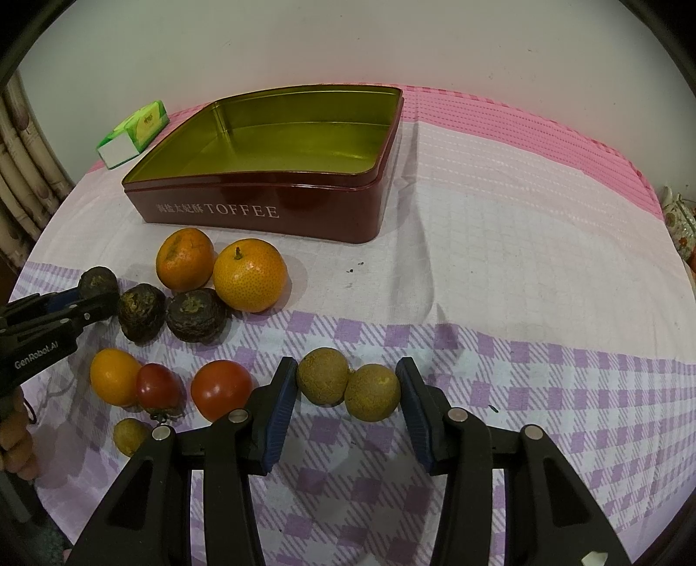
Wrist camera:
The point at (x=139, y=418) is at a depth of 0.118 m.
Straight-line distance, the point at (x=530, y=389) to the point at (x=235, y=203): 0.211 m.
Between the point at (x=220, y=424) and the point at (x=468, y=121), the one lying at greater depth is the point at (x=468, y=121).
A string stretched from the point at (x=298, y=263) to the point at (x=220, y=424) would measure 0.112 m.
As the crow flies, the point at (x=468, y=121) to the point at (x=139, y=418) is 0.441 m.
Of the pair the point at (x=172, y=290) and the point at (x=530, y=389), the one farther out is the point at (x=172, y=290).
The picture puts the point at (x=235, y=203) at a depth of 0.159 m.
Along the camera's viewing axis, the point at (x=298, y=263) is 0.165 m out.
